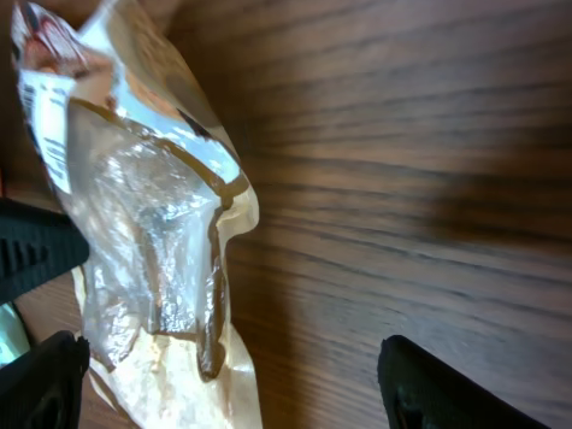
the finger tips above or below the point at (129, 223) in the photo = below
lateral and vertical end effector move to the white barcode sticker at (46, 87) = left 7 cm; up 5 cm
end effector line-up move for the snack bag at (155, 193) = left 3 cm; up 2 cm
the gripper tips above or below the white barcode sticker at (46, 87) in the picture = below
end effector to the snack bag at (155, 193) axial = 4 cm
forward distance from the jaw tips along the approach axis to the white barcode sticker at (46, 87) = 7 cm
